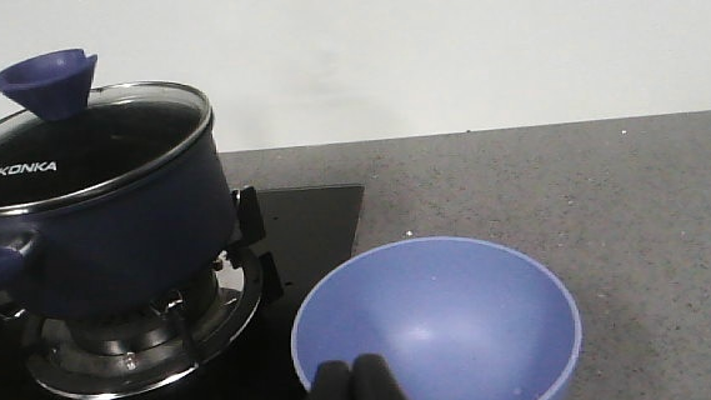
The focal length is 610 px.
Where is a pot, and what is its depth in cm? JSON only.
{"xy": [94, 205], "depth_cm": 33.7}
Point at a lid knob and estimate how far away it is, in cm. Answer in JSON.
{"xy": [50, 84], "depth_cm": 37.1}
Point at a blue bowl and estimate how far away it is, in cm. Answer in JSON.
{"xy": [475, 328], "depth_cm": 38.0}
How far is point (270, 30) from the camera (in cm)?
61.7
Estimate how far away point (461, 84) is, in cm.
62.7
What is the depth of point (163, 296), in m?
0.389
